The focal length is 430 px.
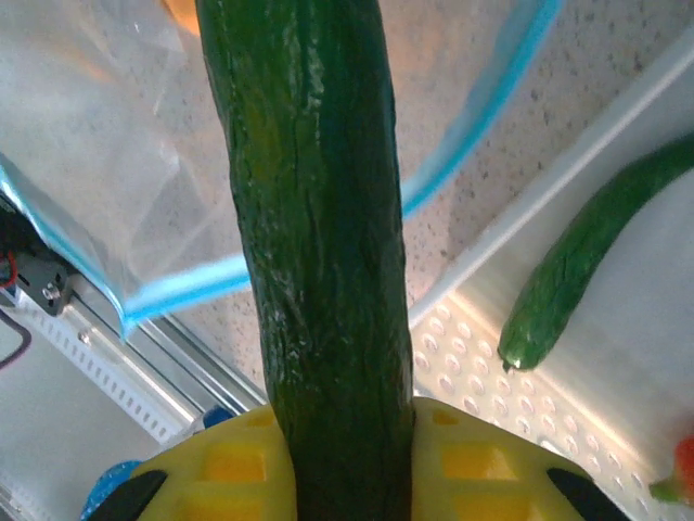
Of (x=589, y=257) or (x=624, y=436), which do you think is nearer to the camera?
(x=589, y=257)

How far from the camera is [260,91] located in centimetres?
5.3

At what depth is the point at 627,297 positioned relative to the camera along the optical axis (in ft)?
0.687

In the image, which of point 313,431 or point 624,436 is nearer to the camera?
point 313,431

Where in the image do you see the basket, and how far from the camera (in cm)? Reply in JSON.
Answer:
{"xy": [488, 380], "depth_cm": 21.0}

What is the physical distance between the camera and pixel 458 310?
0.776 ft

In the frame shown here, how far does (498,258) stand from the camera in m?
0.227

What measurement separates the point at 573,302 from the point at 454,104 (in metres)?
0.110

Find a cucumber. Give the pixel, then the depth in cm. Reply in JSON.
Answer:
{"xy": [315, 217], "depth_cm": 5.5}

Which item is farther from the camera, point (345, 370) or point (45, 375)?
point (45, 375)

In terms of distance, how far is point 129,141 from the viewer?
296mm

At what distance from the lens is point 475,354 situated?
218 millimetres

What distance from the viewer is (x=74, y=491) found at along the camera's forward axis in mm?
540

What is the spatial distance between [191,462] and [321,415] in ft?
0.071

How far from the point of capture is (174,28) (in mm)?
251

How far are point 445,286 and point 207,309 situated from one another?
224mm

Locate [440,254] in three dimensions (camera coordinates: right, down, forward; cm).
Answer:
(5.2, -0.6, 24.1)

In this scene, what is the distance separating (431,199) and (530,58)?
0.080 meters

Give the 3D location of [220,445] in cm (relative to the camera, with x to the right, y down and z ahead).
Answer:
(-2.1, 3.0, 7.0)
